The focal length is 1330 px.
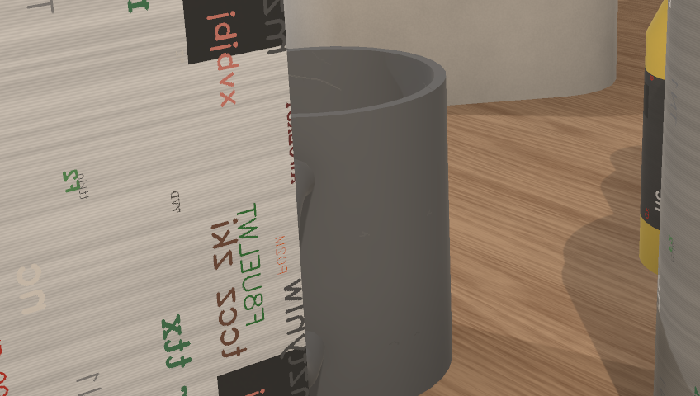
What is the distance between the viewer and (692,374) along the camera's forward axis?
28.3 centimetres

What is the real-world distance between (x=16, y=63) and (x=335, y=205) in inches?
6.05

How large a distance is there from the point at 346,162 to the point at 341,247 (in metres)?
0.02

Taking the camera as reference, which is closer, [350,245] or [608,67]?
[350,245]

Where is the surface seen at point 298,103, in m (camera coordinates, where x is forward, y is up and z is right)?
(0.378, 0.027, -0.015)

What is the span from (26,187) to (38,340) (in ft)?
0.07

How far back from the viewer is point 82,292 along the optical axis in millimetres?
187

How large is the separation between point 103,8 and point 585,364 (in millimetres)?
218

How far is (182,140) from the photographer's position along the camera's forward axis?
19.0 cm

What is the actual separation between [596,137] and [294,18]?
0.15 m

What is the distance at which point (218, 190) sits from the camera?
0.20 metres

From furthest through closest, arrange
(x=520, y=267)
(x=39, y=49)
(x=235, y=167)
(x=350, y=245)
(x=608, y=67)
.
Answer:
(x=608, y=67), (x=520, y=267), (x=350, y=245), (x=235, y=167), (x=39, y=49)

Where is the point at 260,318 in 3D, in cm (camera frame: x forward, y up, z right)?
(20.6, -1.9, -1.4)

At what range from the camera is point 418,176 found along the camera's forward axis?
32.9 cm

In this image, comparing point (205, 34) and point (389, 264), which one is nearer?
point (205, 34)

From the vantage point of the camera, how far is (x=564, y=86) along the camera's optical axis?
59.9 centimetres

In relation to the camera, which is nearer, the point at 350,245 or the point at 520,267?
the point at 350,245

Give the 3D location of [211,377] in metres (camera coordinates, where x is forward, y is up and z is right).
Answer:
(0.203, -0.028, -0.021)

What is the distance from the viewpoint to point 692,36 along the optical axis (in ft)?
0.86

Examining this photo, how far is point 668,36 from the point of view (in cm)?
27.9

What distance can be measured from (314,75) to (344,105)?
12 mm

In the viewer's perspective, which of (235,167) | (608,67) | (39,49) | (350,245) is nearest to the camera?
(39,49)

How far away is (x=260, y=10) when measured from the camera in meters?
0.19
